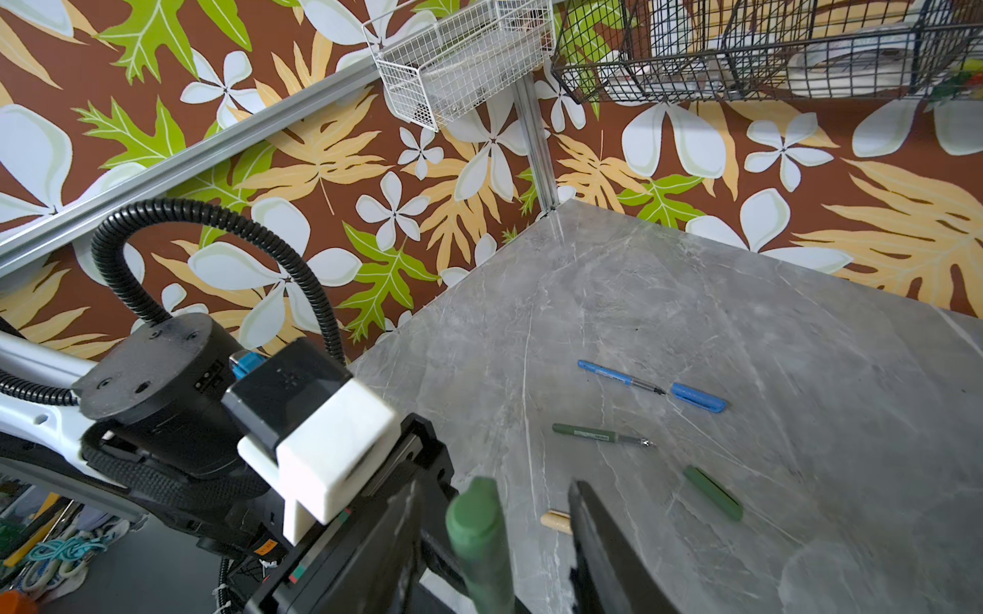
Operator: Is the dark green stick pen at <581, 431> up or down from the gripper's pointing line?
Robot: down
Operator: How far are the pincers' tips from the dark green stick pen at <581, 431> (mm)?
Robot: 382
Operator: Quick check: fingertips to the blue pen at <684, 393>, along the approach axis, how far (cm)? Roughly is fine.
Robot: 28
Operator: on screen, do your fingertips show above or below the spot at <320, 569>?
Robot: above
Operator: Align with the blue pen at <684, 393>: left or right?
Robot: right
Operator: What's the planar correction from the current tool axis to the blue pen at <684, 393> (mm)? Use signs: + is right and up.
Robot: (240, -194)
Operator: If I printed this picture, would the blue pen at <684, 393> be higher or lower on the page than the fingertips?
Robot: higher
